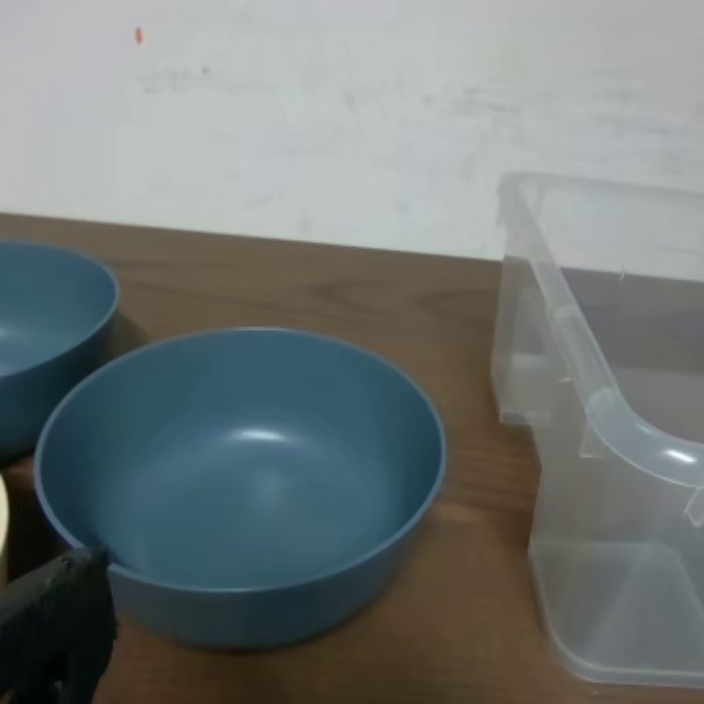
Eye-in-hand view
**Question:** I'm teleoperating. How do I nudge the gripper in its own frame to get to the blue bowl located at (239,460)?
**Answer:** In the end effector's own frame, reaching the blue bowl located at (239,460) takes a move of 8.8 cm to the left, 13.0 cm down and 21.0 cm forward.

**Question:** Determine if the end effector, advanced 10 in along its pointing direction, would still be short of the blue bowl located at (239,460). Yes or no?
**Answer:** no

